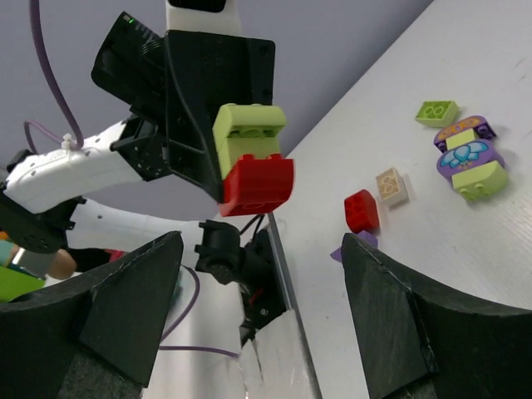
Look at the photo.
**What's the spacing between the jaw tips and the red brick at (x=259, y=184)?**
Approximately 3.3 centimetres.

